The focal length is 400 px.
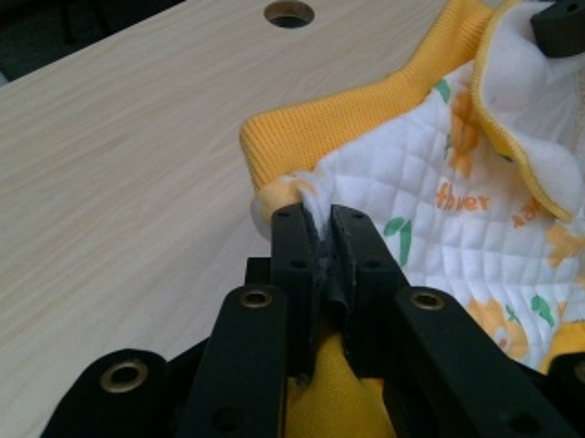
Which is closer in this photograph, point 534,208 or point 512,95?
point 512,95

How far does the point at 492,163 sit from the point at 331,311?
0.087 meters

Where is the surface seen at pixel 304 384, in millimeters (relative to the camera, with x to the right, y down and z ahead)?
(2, 33, 78)

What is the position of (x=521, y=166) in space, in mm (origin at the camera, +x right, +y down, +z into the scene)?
(69, -16, 120)

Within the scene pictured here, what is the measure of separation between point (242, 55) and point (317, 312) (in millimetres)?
322

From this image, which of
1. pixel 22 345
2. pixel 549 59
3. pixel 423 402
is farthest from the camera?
pixel 22 345

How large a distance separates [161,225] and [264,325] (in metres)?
0.211

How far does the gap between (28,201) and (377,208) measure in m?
0.251

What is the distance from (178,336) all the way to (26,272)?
4.05 inches

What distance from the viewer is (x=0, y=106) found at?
302mm

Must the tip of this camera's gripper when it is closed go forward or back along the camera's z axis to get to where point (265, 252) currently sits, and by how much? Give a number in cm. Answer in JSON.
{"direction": "forward", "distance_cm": 13.7}

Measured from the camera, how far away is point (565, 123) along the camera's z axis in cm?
15.5

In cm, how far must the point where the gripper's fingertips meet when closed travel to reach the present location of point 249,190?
16.9

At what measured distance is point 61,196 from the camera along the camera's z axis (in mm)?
264

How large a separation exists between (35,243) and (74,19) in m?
1.425

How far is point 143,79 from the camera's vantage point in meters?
0.330

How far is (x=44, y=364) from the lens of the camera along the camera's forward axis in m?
0.207

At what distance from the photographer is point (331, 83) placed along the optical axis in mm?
342

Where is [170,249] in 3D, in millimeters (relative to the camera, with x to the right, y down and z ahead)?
(-77, 19, 249)

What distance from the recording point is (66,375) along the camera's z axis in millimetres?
205

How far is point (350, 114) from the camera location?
0.110m

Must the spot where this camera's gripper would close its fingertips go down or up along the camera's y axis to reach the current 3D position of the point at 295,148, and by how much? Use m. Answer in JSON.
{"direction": "up", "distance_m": 0.026}

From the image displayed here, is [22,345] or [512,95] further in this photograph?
[22,345]

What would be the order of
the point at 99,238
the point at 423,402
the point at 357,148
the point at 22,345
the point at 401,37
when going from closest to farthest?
1. the point at 423,402
2. the point at 357,148
3. the point at 22,345
4. the point at 99,238
5. the point at 401,37

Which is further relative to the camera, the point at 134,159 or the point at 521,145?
the point at 134,159

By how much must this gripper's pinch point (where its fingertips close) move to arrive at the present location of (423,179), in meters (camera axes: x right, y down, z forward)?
(0.031, -0.019, 0.002)

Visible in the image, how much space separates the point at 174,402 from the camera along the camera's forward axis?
0.060m
